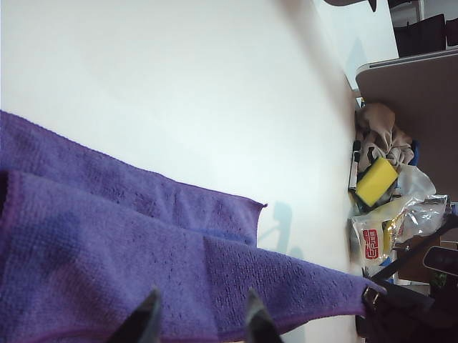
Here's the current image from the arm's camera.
Operator: To get the cloth at (32, 149) more centred, should the arm rotate the camera a bit left?
Robot: Yes
Operator: If a printed copy of the photo were rotated by 180 degrees twice, where would the cloth at (32, 149) be, right or left?
Robot: Left
